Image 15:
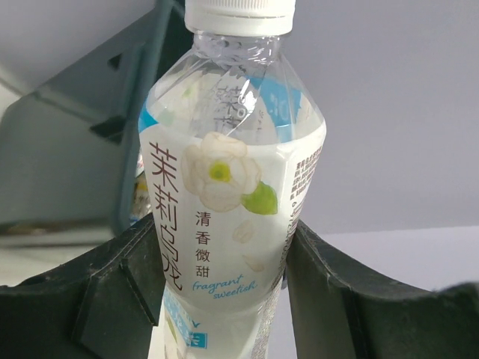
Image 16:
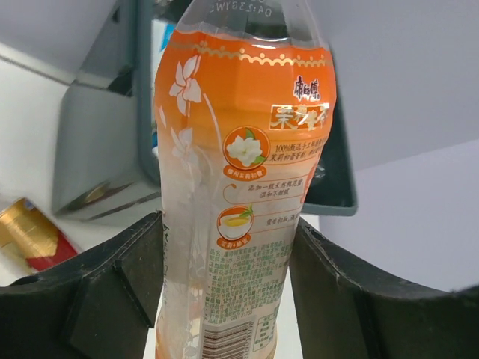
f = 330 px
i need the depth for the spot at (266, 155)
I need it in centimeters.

9.9 cm.

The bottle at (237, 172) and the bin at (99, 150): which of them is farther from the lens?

The bin.

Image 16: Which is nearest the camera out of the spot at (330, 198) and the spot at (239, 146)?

The spot at (239, 146).

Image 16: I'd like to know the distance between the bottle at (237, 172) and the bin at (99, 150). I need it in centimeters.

26.7 cm.

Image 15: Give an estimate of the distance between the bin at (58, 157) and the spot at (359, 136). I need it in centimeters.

46.4 cm.

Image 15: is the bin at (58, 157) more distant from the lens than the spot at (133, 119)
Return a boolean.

True

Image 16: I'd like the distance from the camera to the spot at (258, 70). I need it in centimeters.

9.1 cm.

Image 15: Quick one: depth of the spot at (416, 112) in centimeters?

49.8 cm.

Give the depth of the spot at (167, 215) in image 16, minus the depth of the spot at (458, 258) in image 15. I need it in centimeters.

-68.5 cm.

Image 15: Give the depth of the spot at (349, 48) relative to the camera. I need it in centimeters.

41.6 cm.

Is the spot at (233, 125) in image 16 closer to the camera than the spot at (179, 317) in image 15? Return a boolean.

True

